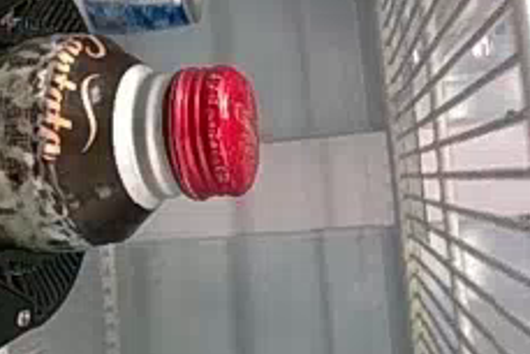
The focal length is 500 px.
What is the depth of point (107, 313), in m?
0.47
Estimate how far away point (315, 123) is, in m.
0.48
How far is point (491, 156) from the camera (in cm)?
43.0
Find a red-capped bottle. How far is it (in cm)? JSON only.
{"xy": [21, 149], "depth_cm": 13.2}
